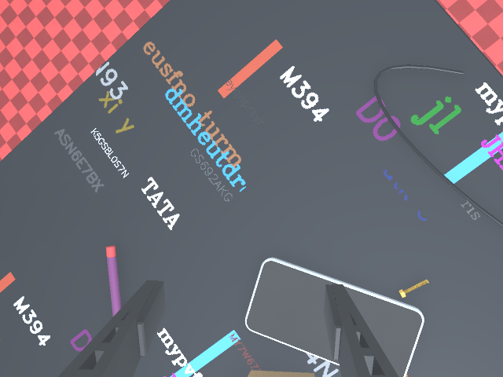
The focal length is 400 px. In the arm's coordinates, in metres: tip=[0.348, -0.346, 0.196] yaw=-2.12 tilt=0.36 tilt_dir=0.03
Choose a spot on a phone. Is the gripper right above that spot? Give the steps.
Phone: at (301, 318)
Where the gripper would land: (307, 229)
Offset right in the image ~ -0.002 m
Offset up in the image ~ -0.082 m
Image right, in the arm's axes = (cos(yaw), sin(yaw)) = (cos(-2.12), sin(-2.12)) = (-0.522, -0.853)
Image up, in the arm's axes = (-sin(yaw), cos(yaw)) = (0.853, -0.522)
Move = offset right * image right + offset up * image up = -0.002 * (-0.522, -0.853) + (-0.082) * (0.853, -0.522) = (-0.069, 0.045) m
Target = tip + move = (0.348, -0.346) + (-0.069, 0.045) = (0.279, -0.301) m
Distance to move = sqrt((-0.069)**2 + 0.045**2) = 0.082 m
Lined up (within 0.02 m)? 0.082 >= 0.02, so no
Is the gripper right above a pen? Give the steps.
Pen: at (113, 279)
Where the gripper would land: (307, 229)
Offset right in the image ~ -0.198 m
Offset up in the image ~ -0.059 m
Image right, in the arm's axes = (cos(yaw), sin(yaw)) = (cos(-2.12), sin(-2.12)) = (-0.522, -0.853)
Image up, in the arm's axes = (-sin(yaw), cos(yaw)) = (0.853, -0.522)
Move = offset right * image right + offset up * image up = -0.198 * (-0.522, -0.853) + (-0.059) * (0.853, -0.522) = (0.053, 0.200) m
Target = tip + move = (0.348, -0.346) + (0.053, 0.200) = (0.401, -0.146) m
Distance to move = sqrt(0.053**2 + 0.200**2) = 0.207 m
Lined up (within 0.02 m)? 0.207 >= 0.02, so no
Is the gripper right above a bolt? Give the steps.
Bolt: at (413, 287)
Where the gripper would land: (307, 229)
Offset right in the image ~ 0.096 m
Offset up in the image ~ -0.046 m
Image right, in the arm's axes = (cos(yaw), sin(yaw)) = (cos(-2.12), sin(-2.12)) = (-0.522, -0.853)
Image up, in the arm's axes = (-sin(yaw), cos(yaw)) = (0.853, -0.522)
Move = offset right * image right + offset up * image up = 0.096 * (-0.522, -0.853) + (-0.046) * (0.853, -0.522) = (-0.089, -0.058) m
Target = tip + move = (0.348, -0.346) + (-0.089, -0.058) = (0.259, -0.404) m
Distance to move = sqrt((-0.089)**2 + (-0.058)**2) = 0.106 m
Lined up (within 0.02 m)? 0.106 >= 0.02, so no
